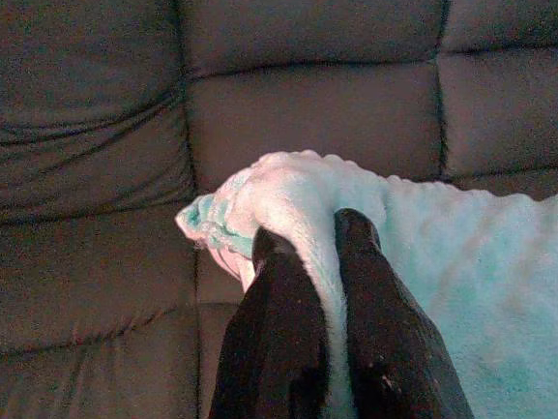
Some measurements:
Of the two, the spot at pixel (434, 106) and the spot at pixel (208, 334), the farther is the spot at pixel (434, 106).
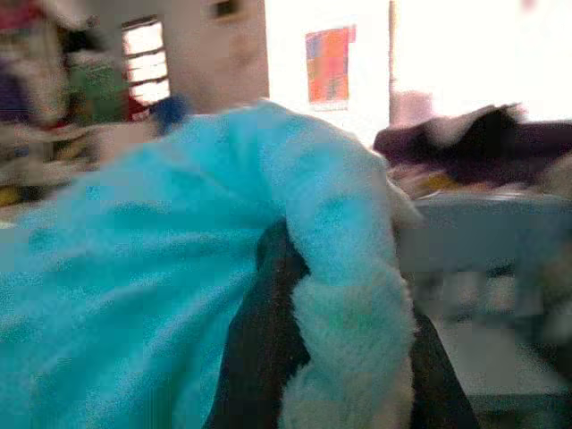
Of the two, the spot at pixel (510, 245) and the spot at pixel (68, 330), the farther is the spot at pixel (510, 245).
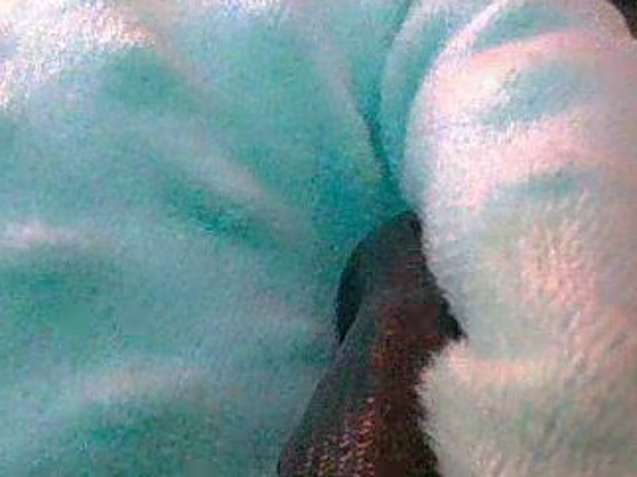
Of the two, the spot at pixel (454, 269) and the spot at pixel (369, 77), the farther is the spot at pixel (369, 77).
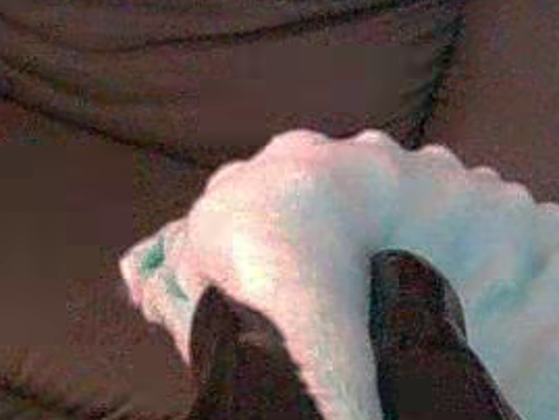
Of the two, the spot at pixel (260, 404) and the spot at pixel (102, 418), the farther is the spot at pixel (102, 418).
